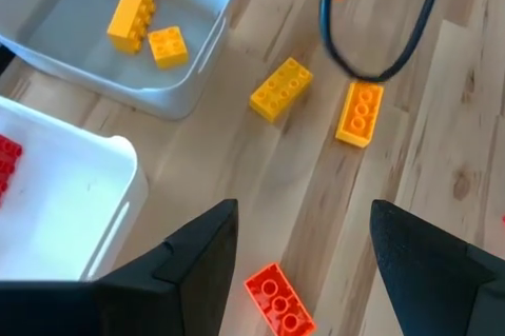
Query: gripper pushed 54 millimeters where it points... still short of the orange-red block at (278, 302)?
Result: Yes.
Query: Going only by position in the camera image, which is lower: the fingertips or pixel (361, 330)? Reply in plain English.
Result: Pixel (361, 330) is lower in the camera image.
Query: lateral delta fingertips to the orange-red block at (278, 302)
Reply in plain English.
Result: The left/right displacement of the orange-red block at (278, 302) relative to the tool tip is 11 millimeters to the left.
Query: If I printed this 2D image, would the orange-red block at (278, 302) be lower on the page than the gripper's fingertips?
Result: Yes.
